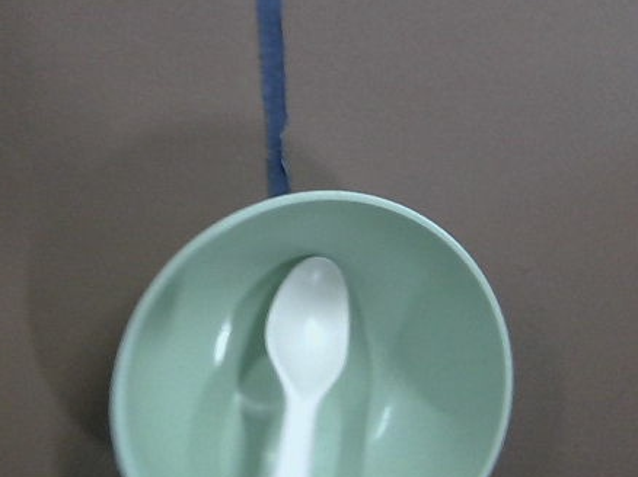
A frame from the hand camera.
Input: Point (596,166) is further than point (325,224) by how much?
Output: Depth difference is 3.0 inches.
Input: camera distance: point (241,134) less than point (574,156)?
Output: Yes.
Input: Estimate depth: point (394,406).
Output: Looks like 10.6 inches.
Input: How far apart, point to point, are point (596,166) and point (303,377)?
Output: That's roughly 6.4 inches.
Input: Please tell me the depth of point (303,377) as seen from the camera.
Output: Looks like 9.6 inches.
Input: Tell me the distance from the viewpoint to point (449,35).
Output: Estimated at 10.8 inches.
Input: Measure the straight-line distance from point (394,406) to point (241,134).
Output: Just about 4.8 inches.
